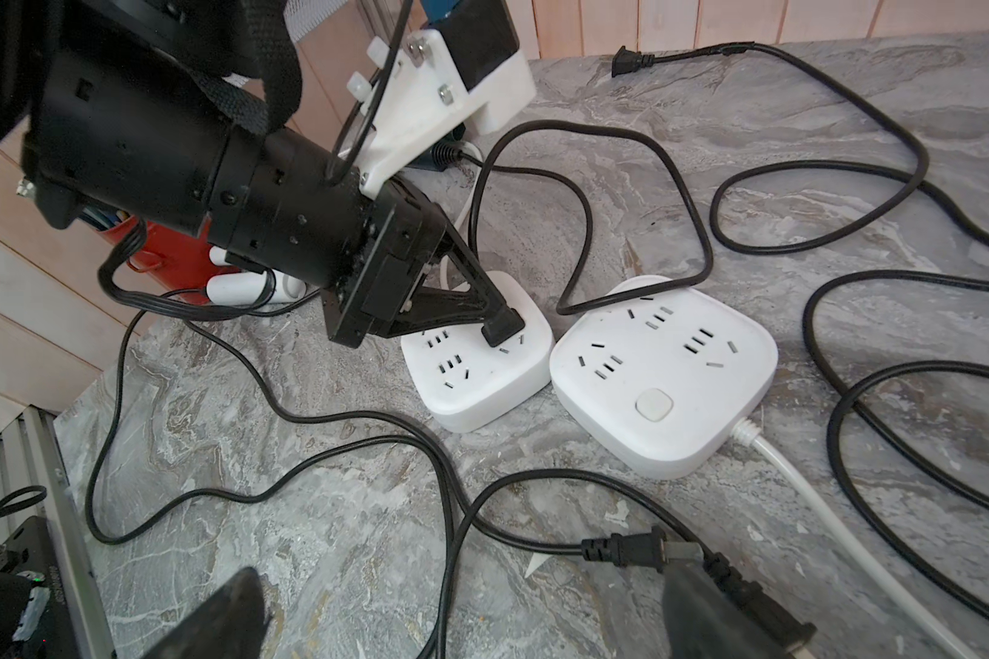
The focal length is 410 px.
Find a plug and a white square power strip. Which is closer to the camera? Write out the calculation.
Plug: at (629, 62), depth ≈ 43.6 cm
White square power strip: at (661, 365), depth ≈ 22.5 cm
Comparison: 22.5 < 43.6
Answer: white square power strip
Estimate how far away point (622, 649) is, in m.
0.190
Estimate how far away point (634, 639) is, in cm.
19.1
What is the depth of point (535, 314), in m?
0.274
